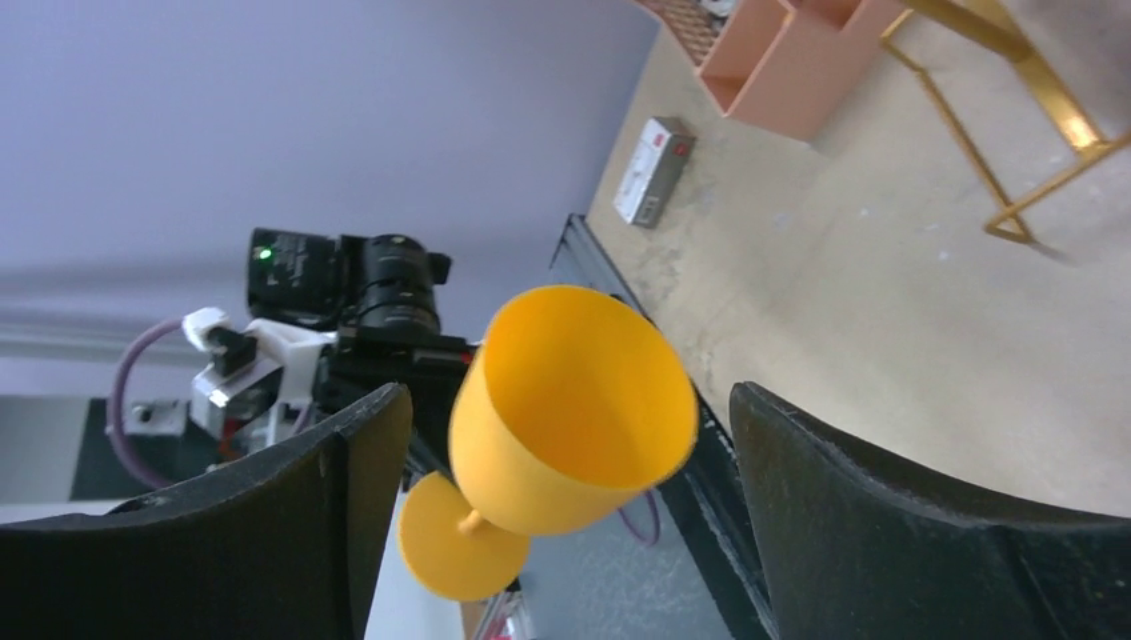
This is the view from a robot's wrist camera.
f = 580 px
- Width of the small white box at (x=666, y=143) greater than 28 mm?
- yes
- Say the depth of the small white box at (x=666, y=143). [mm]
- 610 mm
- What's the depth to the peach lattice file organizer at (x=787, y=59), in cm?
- 40.9 cm
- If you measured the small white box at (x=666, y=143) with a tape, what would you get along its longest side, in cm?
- 12.0 cm
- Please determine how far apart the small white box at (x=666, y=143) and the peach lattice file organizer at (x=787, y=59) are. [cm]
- 20.8 cm
